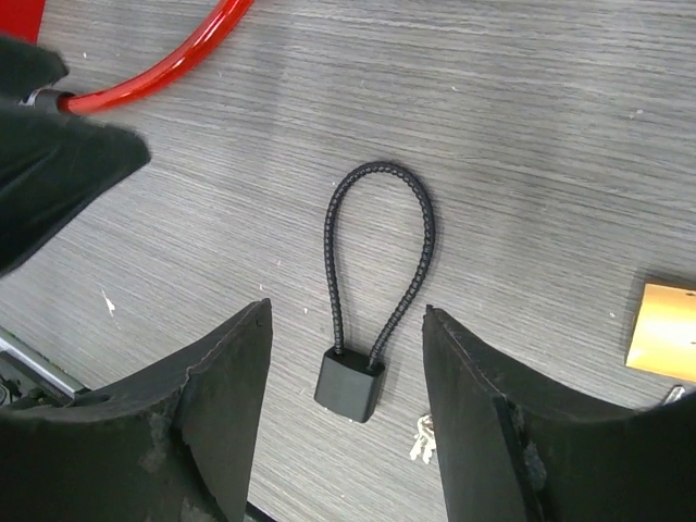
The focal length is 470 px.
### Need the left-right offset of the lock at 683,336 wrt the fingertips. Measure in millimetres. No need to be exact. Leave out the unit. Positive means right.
+129

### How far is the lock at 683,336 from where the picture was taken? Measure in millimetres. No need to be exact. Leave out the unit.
177

